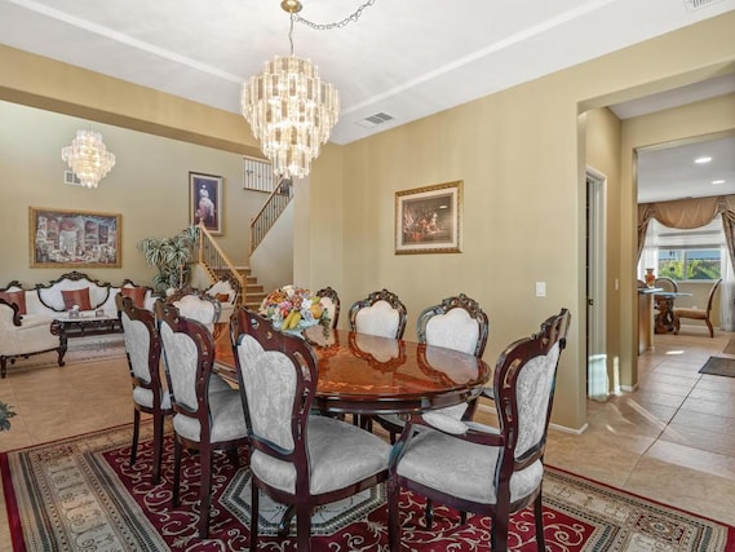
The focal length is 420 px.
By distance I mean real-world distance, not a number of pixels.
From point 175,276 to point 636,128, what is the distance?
7.82 meters

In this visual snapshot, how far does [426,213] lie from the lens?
163 inches

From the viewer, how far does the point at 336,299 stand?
355 cm

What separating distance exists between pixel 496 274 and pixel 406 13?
2.11m

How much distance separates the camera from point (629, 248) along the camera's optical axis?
442 cm

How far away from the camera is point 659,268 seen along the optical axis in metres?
9.61

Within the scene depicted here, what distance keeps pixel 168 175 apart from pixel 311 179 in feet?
18.0

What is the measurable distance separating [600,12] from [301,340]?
266 cm

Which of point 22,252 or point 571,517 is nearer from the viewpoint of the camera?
point 571,517

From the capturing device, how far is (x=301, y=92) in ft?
8.38

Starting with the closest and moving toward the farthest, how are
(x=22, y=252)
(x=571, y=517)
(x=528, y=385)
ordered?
(x=528, y=385) → (x=571, y=517) → (x=22, y=252)

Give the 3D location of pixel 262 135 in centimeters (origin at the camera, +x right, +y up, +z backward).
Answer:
(-67, 91, -269)

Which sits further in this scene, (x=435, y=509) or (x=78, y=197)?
(x=78, y=197)

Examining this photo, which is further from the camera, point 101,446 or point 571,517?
point 101,446

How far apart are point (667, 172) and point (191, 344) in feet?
24.7

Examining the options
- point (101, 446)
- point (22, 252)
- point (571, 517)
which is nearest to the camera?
point (571, 517)

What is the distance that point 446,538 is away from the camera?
1.91 m

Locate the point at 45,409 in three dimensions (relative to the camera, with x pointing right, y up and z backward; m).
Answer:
(-2.84, -1.17, -3.66)

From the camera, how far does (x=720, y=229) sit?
8.73 m

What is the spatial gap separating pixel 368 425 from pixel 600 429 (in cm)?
188

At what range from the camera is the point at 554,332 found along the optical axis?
1.57 m

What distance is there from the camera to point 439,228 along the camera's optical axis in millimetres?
4042

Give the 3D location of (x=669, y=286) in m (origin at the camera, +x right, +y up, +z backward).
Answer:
(6.44, -0.22, -9.03)
